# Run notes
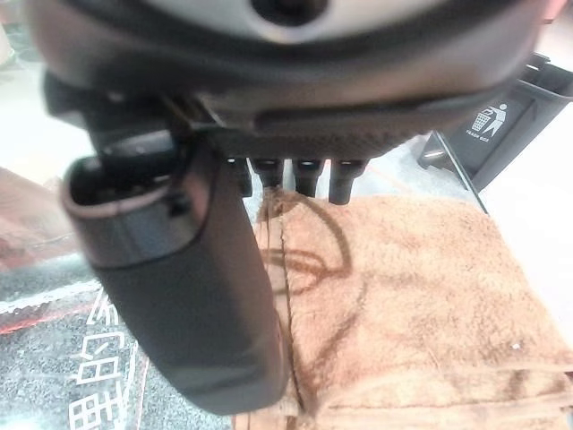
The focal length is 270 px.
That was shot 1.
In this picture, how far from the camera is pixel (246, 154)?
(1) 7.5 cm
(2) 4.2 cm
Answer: 1
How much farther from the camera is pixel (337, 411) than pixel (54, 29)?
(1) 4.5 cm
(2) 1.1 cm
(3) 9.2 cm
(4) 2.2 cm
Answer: 3
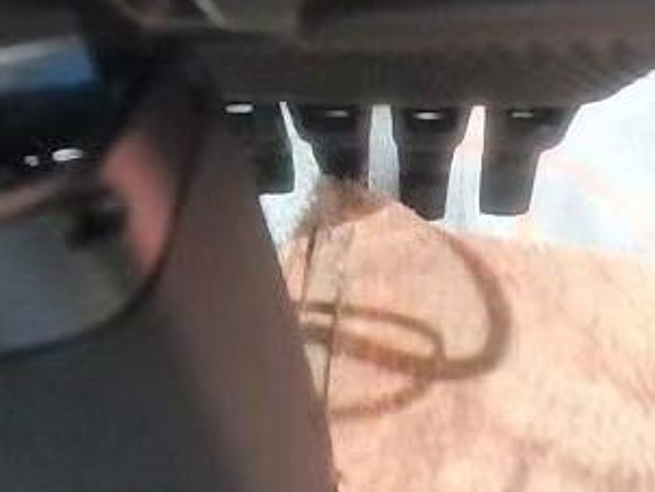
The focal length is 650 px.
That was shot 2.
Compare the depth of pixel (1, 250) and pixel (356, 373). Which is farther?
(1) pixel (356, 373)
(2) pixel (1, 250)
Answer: 1
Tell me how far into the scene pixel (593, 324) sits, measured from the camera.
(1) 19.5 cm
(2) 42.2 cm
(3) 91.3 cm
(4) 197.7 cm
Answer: 1
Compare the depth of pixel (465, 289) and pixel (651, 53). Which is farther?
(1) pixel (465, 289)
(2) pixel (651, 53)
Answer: 1
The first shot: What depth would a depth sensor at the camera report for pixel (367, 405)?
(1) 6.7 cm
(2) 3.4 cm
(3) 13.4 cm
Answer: 3
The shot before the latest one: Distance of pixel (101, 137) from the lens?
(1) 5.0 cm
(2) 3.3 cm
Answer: 1
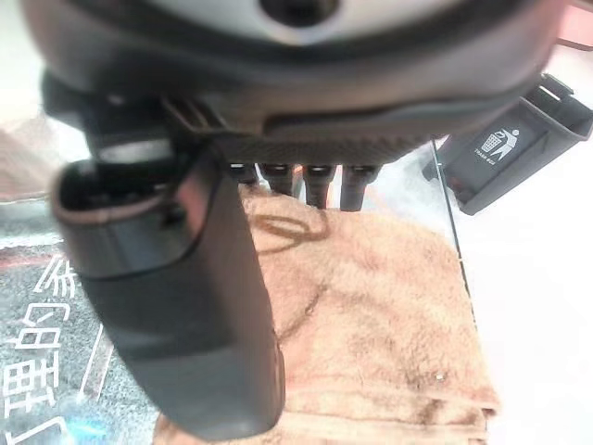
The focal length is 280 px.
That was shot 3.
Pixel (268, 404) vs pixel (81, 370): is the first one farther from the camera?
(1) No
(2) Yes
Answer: 1
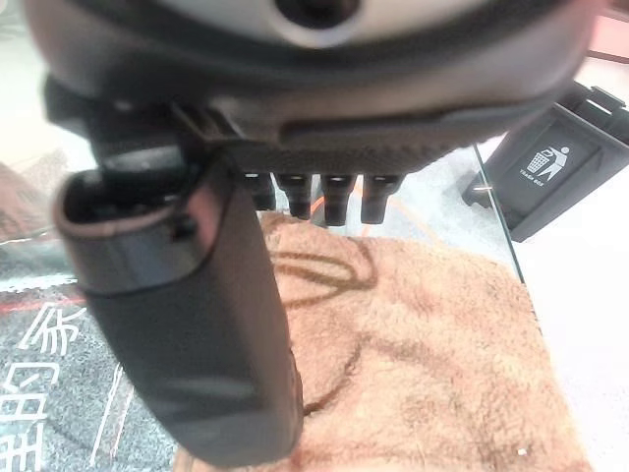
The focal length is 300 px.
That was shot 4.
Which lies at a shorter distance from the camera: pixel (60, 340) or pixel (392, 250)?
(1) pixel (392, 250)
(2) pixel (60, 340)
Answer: 2
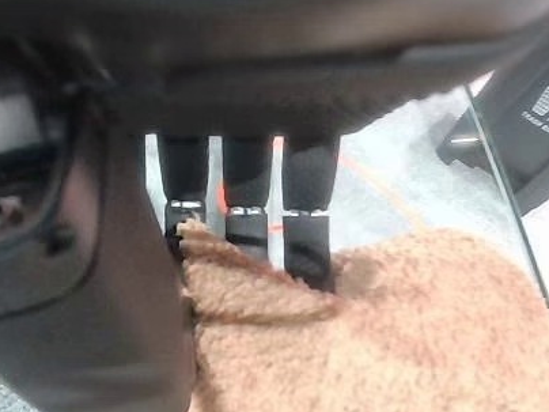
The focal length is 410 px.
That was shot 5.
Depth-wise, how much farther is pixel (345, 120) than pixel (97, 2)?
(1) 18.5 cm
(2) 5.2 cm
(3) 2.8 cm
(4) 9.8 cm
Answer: 3
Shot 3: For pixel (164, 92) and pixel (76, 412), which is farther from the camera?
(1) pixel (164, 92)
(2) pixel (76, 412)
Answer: 2
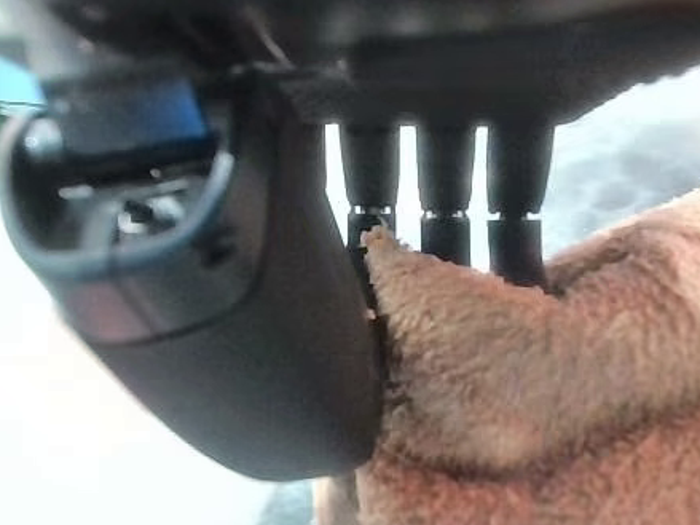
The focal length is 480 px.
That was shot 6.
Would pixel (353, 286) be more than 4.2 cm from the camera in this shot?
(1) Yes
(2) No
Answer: 1
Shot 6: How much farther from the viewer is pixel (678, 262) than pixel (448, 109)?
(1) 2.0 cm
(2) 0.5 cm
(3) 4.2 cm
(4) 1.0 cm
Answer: 1
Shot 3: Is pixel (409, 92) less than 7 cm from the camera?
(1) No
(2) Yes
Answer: 2
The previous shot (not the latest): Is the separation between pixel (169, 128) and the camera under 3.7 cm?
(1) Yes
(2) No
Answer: 2
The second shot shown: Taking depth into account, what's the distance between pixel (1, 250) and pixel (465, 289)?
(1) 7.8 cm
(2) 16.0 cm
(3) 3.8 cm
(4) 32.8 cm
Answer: 2
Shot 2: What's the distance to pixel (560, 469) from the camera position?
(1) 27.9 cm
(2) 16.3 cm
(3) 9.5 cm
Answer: 2
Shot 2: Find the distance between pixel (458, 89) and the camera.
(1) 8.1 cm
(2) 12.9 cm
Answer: 1
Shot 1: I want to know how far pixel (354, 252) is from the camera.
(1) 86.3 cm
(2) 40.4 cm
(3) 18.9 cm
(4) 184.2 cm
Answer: 3
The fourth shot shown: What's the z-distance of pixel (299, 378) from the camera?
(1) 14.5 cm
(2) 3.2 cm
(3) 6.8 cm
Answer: 1
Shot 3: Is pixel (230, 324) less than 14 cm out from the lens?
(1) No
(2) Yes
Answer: 2
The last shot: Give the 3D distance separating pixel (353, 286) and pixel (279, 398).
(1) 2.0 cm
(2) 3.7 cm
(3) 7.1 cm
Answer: 1
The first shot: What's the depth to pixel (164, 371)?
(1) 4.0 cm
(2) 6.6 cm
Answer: 2
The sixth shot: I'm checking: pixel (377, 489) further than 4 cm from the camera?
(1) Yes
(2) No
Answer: 1
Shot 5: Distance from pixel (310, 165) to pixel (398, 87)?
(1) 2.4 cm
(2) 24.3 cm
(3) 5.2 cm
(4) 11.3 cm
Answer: 3
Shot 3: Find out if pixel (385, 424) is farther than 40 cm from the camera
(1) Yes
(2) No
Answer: 2
